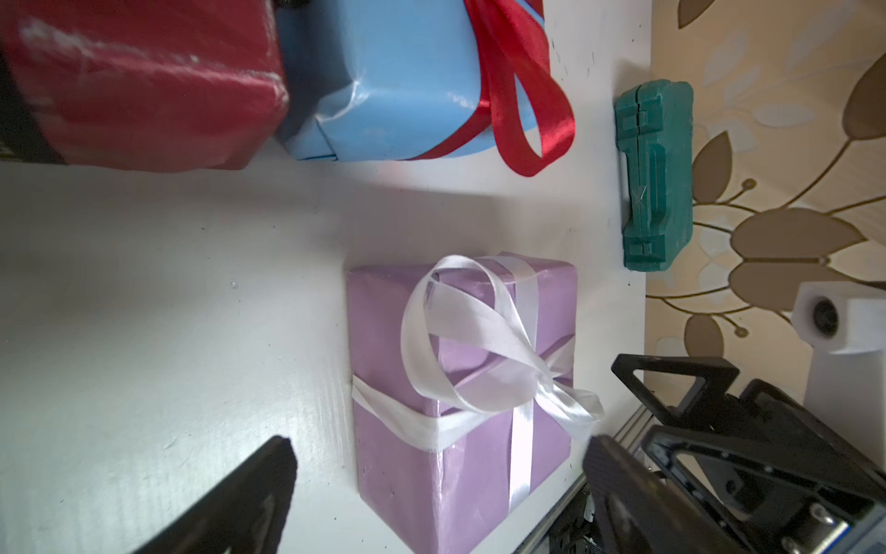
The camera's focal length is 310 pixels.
With a forward move of 100 millimeters, do the fingertips end up beyond where they'd be level with the white ribbon located at column 444, row 312?
=> yes
Does a forward translation of 50 millimeters carry the gripper's fingertips past the point level with the lilac box located at column 438, row 495?
=> yes
Looking from the lilac box located at column 438, row 495 in the image, is the white ribbon located at column 444, row 312 up or down?
=> up
